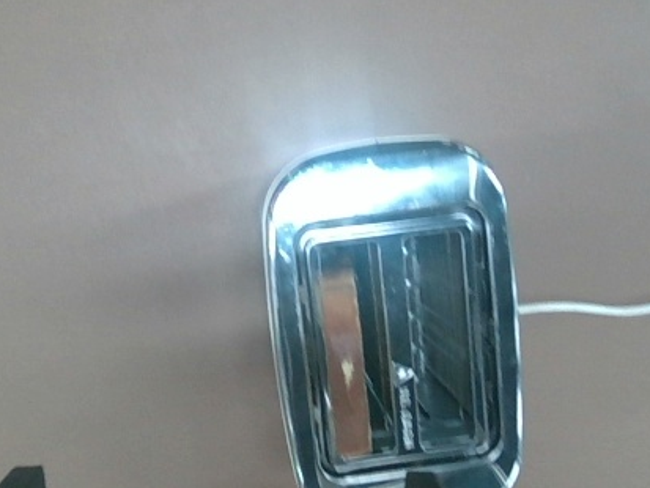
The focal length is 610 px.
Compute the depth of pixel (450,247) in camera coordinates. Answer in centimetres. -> 40.3 cm.
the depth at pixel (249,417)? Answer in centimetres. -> 56.3 cm.
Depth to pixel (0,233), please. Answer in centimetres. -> 52.3 cm.
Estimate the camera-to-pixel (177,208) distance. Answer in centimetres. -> 54.0 cm.
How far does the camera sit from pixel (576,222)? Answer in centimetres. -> 58.4 cm.
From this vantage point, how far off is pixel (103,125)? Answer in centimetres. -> 52.6 cm.
